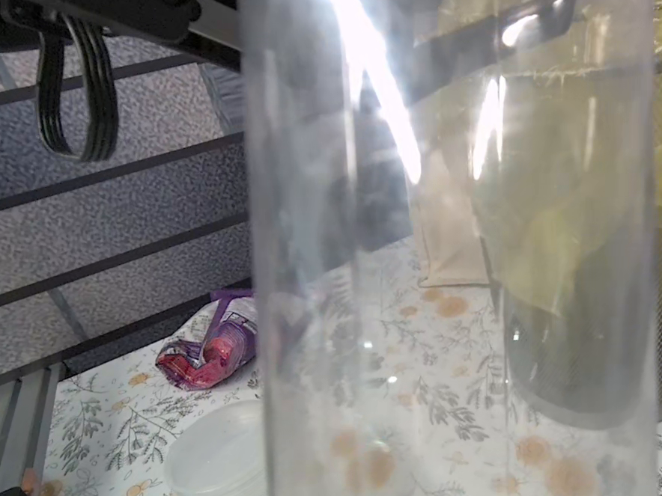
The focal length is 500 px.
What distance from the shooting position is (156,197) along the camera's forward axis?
0.692 meters

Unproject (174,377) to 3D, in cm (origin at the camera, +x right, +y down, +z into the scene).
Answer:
(-15.6, 13.2, 59.3)

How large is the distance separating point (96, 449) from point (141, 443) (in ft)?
0.145

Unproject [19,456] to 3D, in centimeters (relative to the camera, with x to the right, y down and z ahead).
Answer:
(-29.0, 19.4, 57.8)

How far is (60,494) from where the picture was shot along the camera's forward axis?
1.679ft

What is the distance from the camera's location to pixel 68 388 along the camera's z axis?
2.186ft

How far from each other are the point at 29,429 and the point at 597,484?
0.668 m

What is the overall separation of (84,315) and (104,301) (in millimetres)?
27

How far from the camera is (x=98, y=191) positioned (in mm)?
672

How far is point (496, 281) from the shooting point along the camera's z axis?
0.192 ft

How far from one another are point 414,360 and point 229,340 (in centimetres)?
53.0

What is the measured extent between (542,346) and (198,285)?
0.711m

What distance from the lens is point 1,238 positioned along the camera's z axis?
663mm

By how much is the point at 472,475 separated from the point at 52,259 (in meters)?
0.702

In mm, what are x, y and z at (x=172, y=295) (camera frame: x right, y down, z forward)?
(-193, 62, 737)

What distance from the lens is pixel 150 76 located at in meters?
0.649

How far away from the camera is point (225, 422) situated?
32.2cm

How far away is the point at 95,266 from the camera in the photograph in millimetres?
699
